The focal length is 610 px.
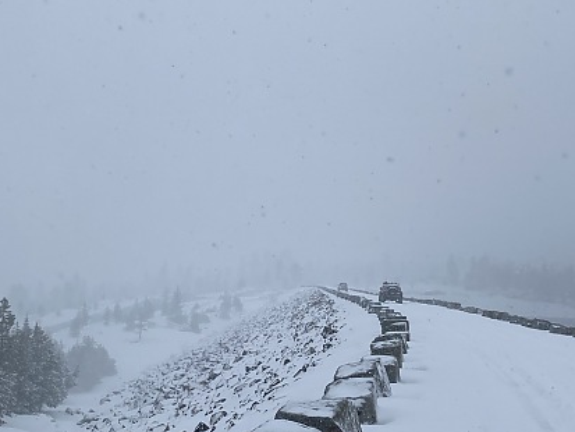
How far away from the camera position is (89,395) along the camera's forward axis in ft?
257

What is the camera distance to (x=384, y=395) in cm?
753

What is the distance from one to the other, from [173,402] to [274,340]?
6382 millimetres

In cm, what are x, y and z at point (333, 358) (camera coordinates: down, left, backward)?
(285, -92, -1174)

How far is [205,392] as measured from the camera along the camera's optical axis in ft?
57.2

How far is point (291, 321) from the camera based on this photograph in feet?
101

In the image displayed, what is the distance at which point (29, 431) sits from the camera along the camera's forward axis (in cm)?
3779

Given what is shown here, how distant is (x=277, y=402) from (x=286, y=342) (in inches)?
549

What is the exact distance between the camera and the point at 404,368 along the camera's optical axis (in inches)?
401

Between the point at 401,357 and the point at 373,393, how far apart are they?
3998 mm

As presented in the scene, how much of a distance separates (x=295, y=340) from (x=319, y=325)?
1.92 metres

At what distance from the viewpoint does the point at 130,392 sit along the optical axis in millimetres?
36530

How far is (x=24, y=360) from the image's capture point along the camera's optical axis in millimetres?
49852

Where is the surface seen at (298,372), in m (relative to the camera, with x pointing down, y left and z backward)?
(2.97, -0.21, -11.13)

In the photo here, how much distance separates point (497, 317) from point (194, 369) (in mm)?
14087

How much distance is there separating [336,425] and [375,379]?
2.37m

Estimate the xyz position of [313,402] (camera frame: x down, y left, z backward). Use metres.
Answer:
(1.68, -0.24, -5.30)

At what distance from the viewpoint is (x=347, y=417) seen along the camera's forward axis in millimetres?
5144
